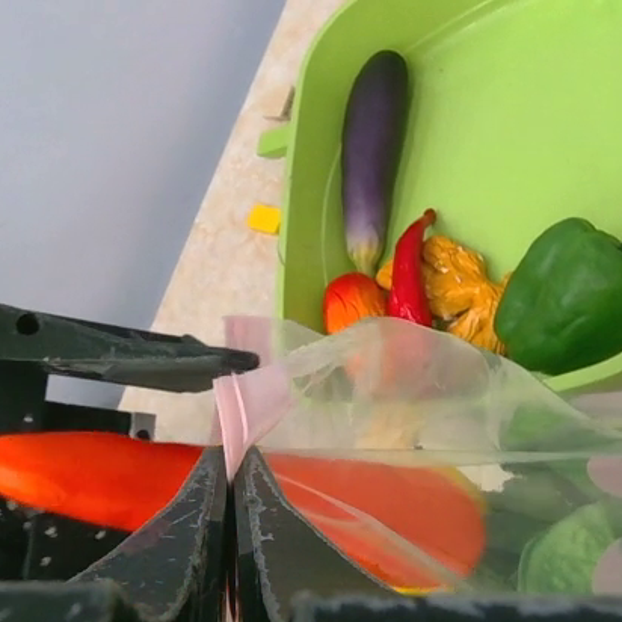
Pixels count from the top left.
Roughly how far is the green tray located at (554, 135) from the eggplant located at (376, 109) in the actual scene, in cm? Somewhere around 14.4 centimeters.
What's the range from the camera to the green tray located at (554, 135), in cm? The camera is 45.2 centimeters from the green tray located at (554, 135).
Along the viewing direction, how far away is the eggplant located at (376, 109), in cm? Maybe 53.2 centimeters.
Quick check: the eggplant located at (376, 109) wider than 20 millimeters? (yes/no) yes
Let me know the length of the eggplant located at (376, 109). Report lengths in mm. It's 181 millimeters long.
